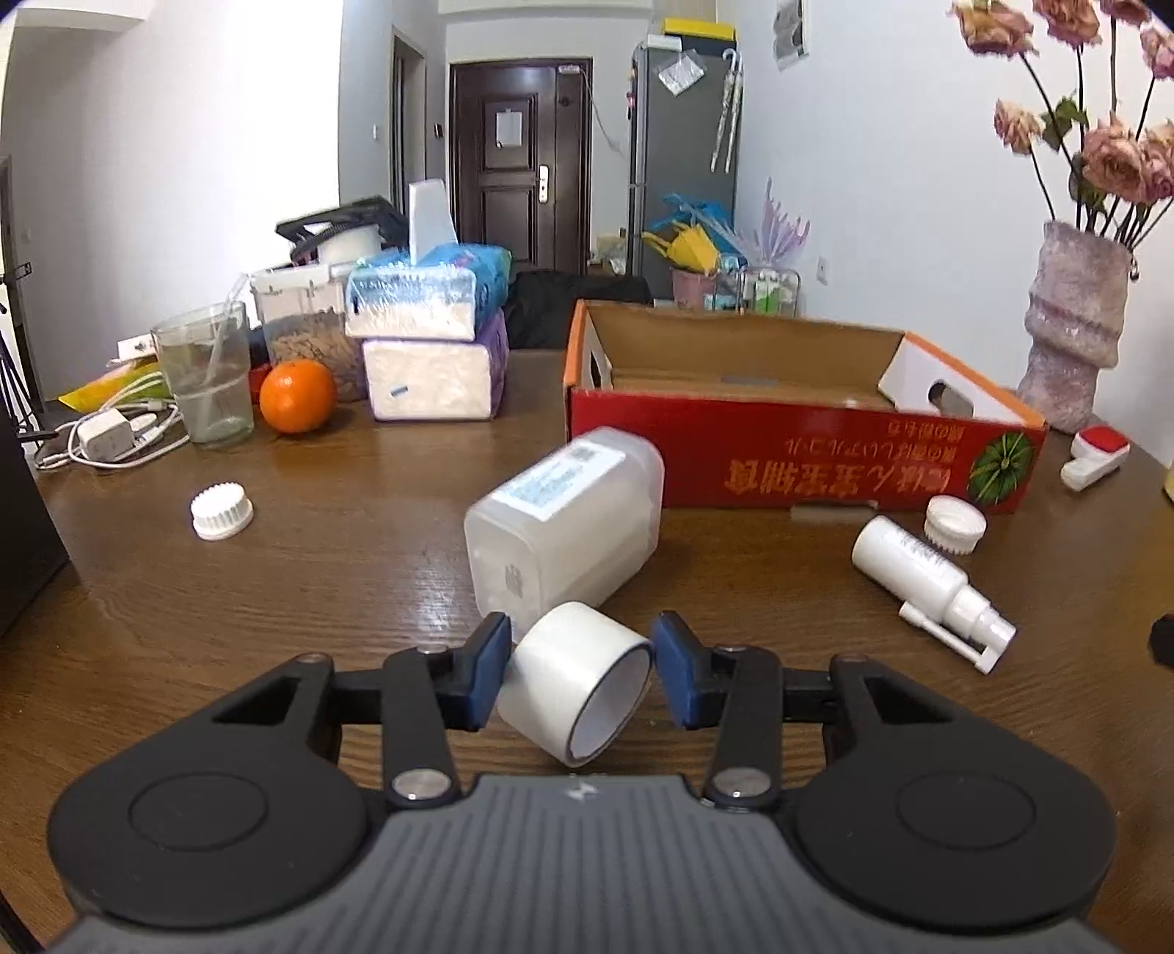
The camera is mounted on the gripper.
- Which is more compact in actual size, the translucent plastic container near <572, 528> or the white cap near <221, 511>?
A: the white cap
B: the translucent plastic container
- A
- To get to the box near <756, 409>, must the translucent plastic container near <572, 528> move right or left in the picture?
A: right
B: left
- A
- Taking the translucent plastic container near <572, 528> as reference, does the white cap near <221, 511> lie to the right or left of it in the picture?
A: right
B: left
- B
